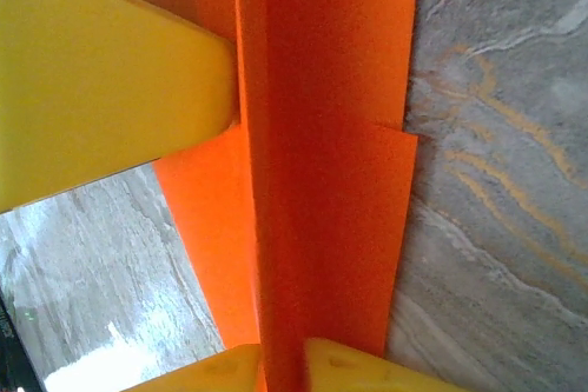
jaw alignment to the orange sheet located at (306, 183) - right: 0.4 cm, up: 3.6 cm
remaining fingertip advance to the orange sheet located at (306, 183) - 1.0 cm
